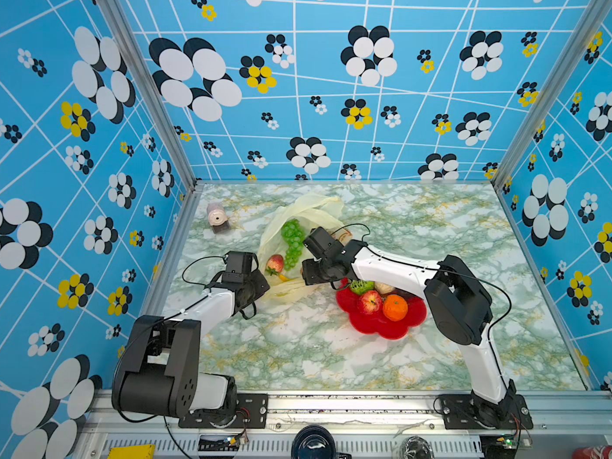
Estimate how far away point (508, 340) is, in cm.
85.7
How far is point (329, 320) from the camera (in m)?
0.893
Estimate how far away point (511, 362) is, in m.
0.822
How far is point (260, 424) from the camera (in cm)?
73.1
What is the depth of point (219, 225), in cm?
104.2
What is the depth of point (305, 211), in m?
0.952
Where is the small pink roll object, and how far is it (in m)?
(216, 214), 1.022 m
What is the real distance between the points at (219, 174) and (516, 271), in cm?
108.3
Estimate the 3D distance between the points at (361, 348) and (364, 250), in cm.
32.9
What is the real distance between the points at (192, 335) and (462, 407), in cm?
65.4
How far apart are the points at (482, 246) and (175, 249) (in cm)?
100.8
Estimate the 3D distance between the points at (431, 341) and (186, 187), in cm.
101.1
